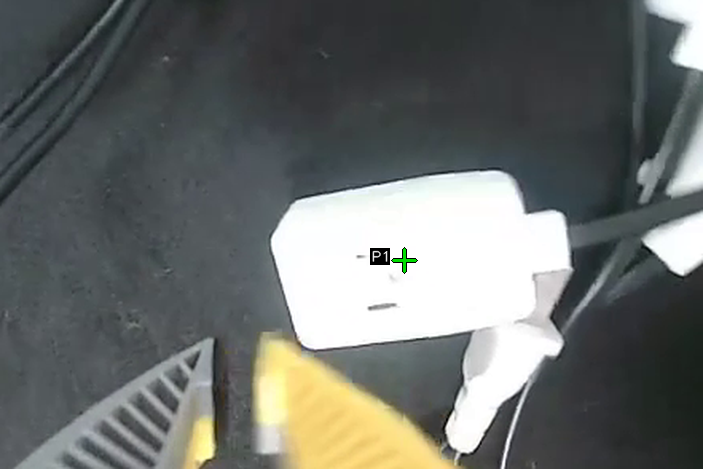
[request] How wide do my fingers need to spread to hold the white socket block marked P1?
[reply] approx. 3.1 cm
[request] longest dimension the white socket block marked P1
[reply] approx. 5.5 cm
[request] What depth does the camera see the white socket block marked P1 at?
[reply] approx. 13.6 cm
